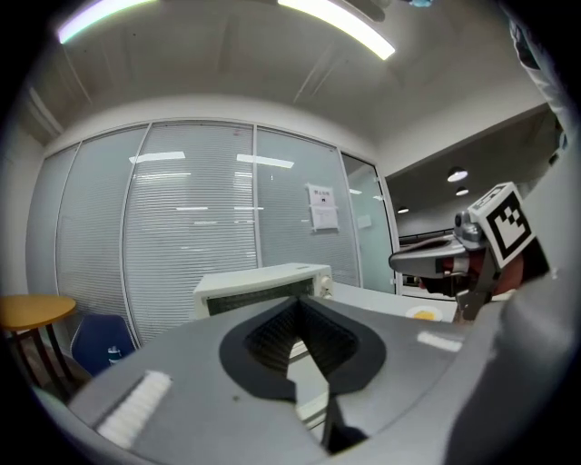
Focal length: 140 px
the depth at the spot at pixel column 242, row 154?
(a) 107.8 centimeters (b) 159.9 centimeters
(a)
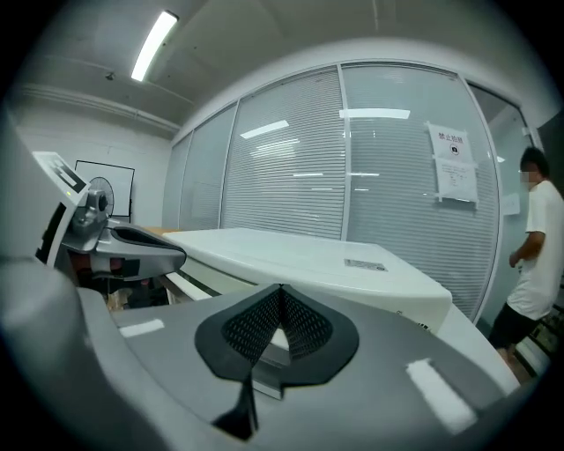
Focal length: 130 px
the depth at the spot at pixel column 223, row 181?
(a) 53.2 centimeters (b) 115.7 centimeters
(b)
